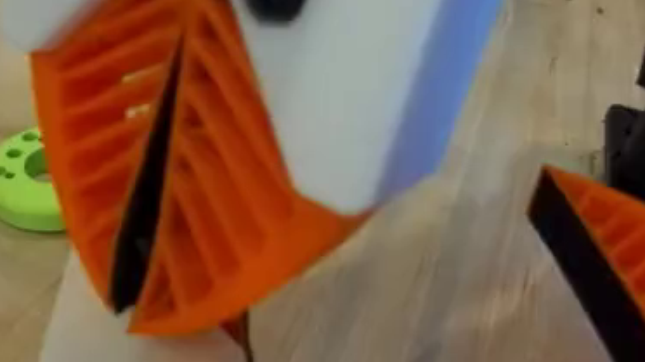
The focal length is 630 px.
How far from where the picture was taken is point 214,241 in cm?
13.0

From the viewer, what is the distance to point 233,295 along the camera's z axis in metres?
0.13

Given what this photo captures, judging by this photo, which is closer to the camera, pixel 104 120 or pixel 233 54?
pixel 233 54

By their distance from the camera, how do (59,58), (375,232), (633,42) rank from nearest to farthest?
(59,58)
(375,232)
(633,42)

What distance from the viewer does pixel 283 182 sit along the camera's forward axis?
11.7 cm

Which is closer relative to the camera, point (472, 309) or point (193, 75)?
point (193, 75)

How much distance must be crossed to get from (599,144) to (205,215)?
1.595 ft

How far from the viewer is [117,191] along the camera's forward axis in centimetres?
14.4

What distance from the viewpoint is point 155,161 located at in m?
0.14

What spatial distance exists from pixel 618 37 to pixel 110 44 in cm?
70.6

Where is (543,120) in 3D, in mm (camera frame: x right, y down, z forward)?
(186, -52, 567)

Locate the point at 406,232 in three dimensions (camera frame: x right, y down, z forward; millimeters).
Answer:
(54, 34, 425)

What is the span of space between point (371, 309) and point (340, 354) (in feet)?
0.13

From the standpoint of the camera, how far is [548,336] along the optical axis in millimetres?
378

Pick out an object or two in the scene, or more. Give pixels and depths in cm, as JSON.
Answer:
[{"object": "green disc", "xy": [30, 179], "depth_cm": 37.2}, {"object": "holder", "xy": [141, 359], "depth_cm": 14.2}]

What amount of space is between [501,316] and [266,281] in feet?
0.95

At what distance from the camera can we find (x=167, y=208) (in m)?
0.13

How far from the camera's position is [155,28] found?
130 millimetres
